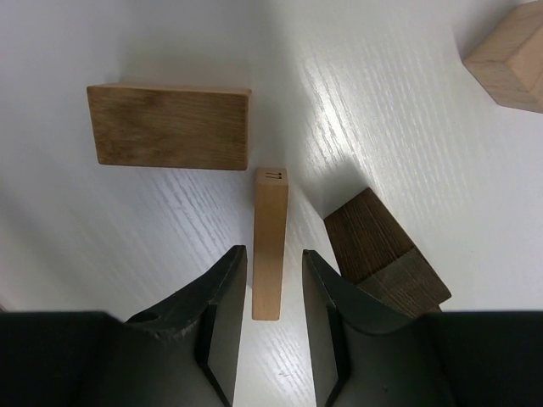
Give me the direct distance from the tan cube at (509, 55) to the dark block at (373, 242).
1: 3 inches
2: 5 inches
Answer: 1
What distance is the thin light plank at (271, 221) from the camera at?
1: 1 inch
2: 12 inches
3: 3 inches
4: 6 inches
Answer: 4
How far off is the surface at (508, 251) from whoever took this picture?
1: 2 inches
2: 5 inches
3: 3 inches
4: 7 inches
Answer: 4
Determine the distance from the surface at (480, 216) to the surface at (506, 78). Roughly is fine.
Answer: 3 inches
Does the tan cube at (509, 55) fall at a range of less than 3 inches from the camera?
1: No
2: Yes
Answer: 1
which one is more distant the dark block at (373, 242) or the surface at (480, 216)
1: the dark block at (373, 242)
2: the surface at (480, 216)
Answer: 2
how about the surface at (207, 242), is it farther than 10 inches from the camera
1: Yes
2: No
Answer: 2
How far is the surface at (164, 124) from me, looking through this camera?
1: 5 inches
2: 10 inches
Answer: 1
